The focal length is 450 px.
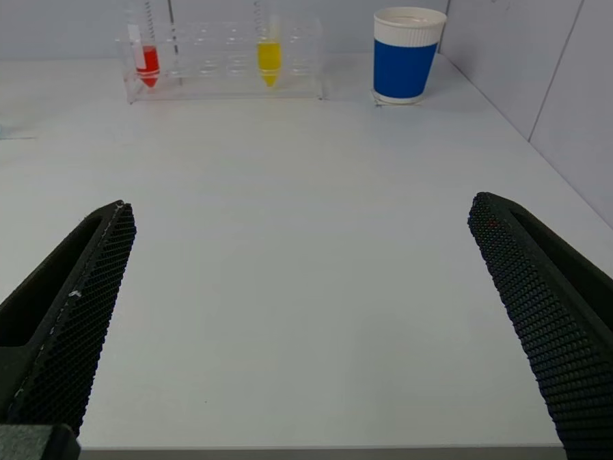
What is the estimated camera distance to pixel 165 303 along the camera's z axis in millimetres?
278

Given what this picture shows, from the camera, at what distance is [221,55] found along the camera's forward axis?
0.63 m

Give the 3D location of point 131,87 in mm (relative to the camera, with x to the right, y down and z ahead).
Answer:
(-212, -172, 520)

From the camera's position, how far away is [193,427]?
0.707 feet

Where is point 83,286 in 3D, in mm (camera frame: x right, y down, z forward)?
(-46, 12, 88)

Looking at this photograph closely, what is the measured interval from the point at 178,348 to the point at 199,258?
7.8cm

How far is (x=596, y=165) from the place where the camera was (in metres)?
0.38

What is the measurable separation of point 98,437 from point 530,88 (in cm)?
47.7

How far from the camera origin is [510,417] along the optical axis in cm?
23.0

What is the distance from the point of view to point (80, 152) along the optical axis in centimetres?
42.6

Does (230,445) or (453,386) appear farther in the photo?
(453,386)

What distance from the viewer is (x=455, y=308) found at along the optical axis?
285 millimetres

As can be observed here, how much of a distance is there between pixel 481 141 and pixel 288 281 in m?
0.28

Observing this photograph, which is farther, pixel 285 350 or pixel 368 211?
pixel 368 211

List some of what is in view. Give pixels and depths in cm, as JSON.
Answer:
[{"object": "table", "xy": [264, 251], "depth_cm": 32.1}]

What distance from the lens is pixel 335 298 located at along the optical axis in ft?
0.94

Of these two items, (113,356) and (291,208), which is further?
(291,208)

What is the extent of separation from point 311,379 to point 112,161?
0.965ft
